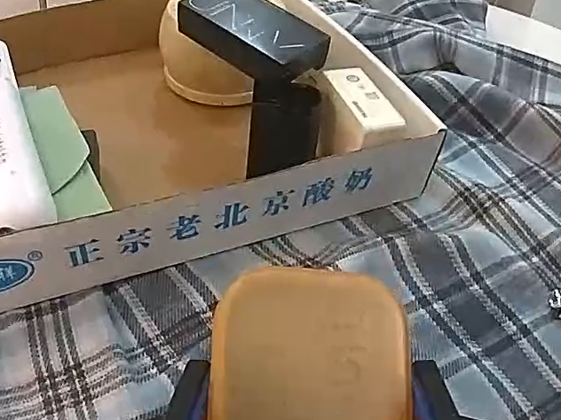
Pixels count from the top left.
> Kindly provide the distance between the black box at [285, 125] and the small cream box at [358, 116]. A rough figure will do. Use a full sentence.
Measured point to point, the black box at [285, 125] and the small cream box at [358, 116] are 3 centimeters apart.
